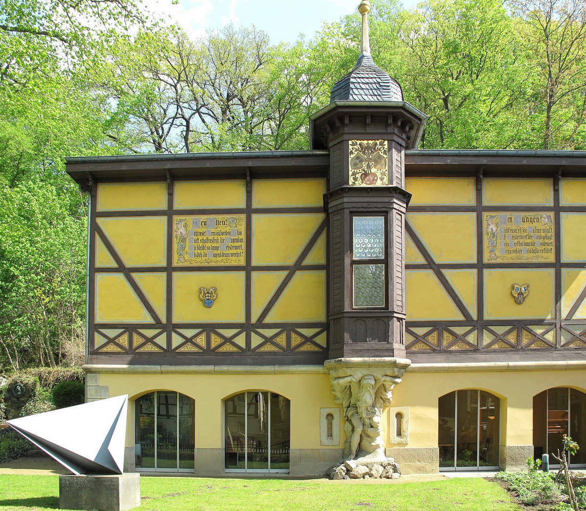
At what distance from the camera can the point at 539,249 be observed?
1478 centimetres

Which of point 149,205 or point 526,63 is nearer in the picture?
point 149,205

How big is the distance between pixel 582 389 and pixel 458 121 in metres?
12.9

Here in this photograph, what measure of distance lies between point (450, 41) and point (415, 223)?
1346 centimetres

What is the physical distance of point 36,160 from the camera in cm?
2803

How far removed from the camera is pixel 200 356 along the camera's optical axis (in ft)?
47.6

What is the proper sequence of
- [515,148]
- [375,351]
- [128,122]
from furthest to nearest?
[128,122]
[515,148]
[375,351]

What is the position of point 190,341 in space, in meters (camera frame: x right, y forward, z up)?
(-2.36, 14.61, -1.98)

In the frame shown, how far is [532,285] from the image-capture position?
14.7m

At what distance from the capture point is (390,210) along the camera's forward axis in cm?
1383

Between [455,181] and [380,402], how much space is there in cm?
544

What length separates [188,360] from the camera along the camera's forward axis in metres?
14.5

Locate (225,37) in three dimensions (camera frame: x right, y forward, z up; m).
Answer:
(-3.42, 32.23, 11.10)

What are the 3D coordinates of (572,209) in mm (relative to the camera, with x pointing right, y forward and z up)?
(6580, 14897, 1084)

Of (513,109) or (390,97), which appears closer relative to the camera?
(390,97)

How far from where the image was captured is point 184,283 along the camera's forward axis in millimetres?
14780

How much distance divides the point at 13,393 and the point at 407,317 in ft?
51.9

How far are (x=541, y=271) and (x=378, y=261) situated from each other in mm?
4048

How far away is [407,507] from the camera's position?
10.5 metres

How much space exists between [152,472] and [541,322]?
9.55m

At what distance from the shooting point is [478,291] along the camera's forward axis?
14.6 m

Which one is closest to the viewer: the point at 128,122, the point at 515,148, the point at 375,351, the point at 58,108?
the point at 375,351
